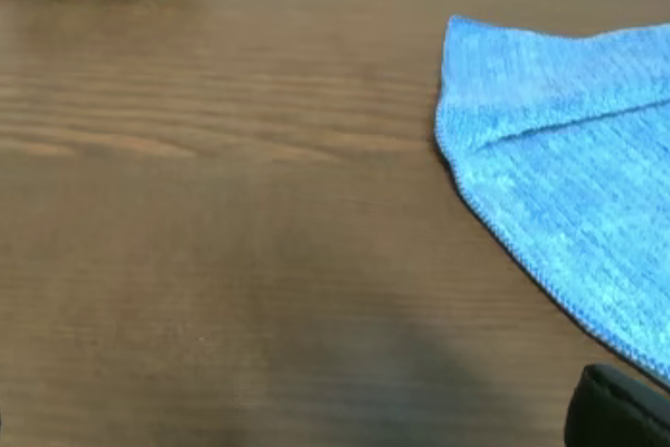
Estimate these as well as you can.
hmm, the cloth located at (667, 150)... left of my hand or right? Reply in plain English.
Right, I think.

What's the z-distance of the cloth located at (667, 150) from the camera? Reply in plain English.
Roughly 330 millimetres from the viewpoint.

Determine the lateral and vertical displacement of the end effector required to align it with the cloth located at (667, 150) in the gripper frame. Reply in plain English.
You'd move 208 millimetres right and 62 millimetres down.

